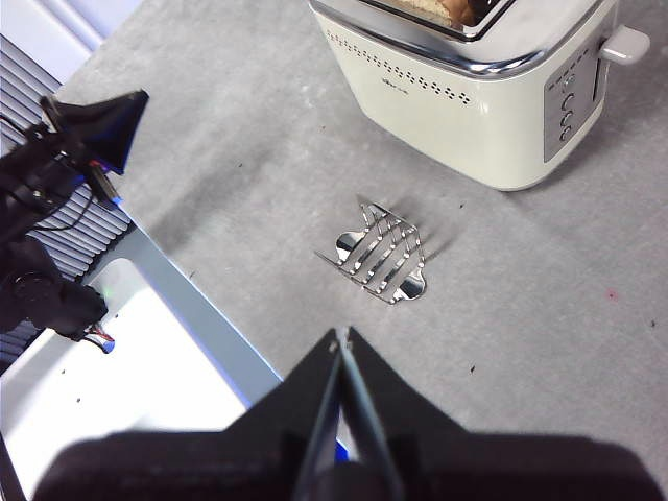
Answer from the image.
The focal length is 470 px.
Input: Is the distance from the camera to point column 290, row 40 greater than the distance to point column 308, row 252?
Output: Yep
Input: If you stretched a string from point column 290, row 40 straight to point column 272, row 79, how long would it be in mm? Use a full sentence.
Output: The actual distance between point column 290, row 40 and point column 272, row 79 is close to 72 mm.
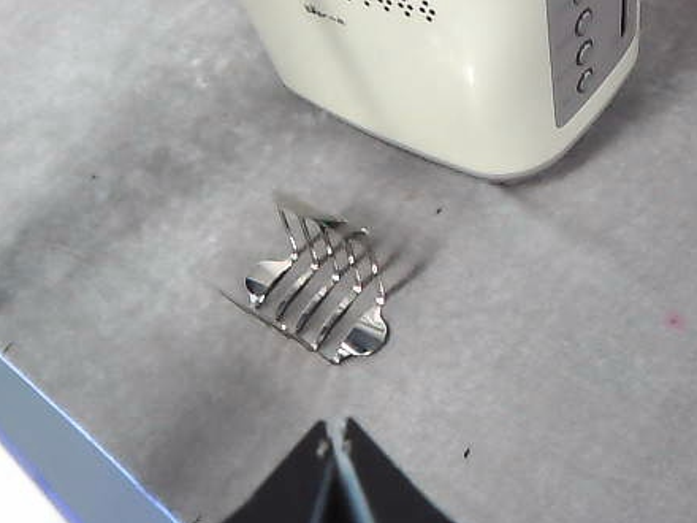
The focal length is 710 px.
Input: If you stretched a string from point column 415, row 382 straight to point column 536, row 151, how long would it be in mm? Use a full sentence.
Output: The actual distance between point column 415, row 382 and point column 536, row 151 is close to 154 mm.
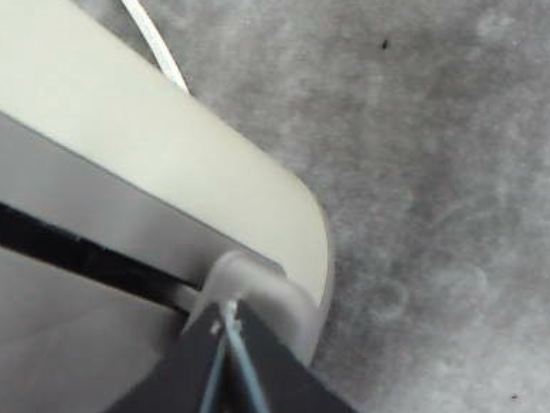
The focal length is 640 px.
Input: If you stretched a string from point column 260, row 192 straight to point column 382, row 87, how long would it be in mm? Use a full sentence.
Output: The actual distance between point column 260, row 192 and point column 382, row 87 is close to 93 mm.
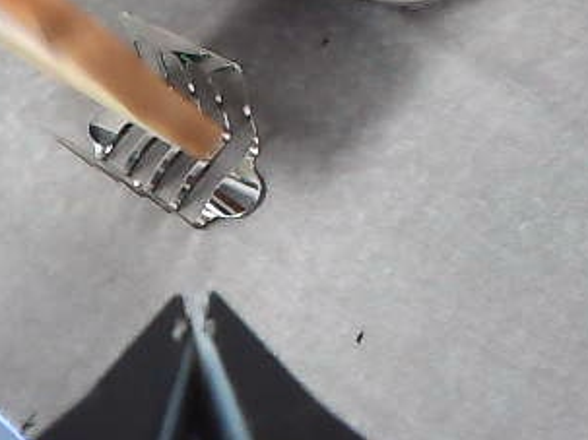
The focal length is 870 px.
Input: If you stretched a string from point column 532, row 262 straight to point column 468, row 285, how long would it be in mm? Use a full sentence.
Output: The actual distance between point column 532, row 262 and point column 468, row 285 is close to 29 mm.
